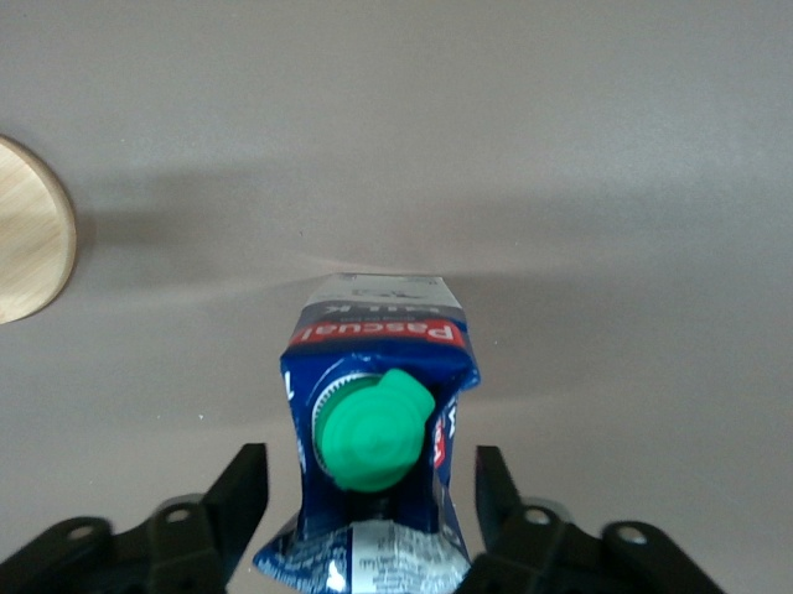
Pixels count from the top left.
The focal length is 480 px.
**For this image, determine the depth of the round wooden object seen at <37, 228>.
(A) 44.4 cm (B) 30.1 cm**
(B)

